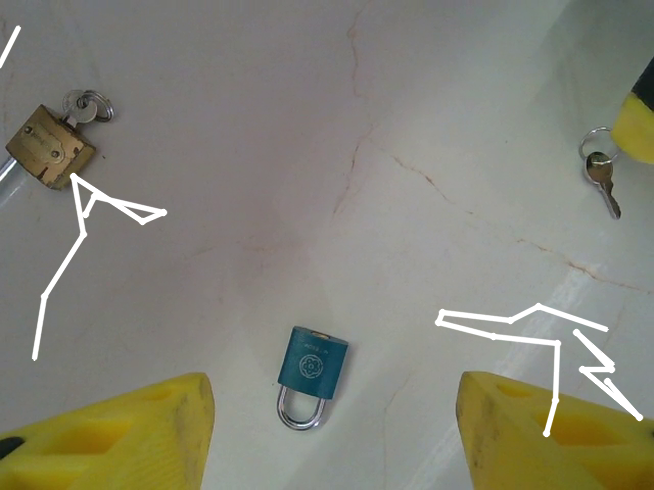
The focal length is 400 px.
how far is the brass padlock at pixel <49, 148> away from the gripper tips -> 16.6 centimeters.
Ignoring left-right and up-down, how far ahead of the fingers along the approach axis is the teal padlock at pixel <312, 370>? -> 5.9 centimeters.
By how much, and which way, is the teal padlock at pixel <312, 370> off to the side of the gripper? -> Left 0.8 centimeters.
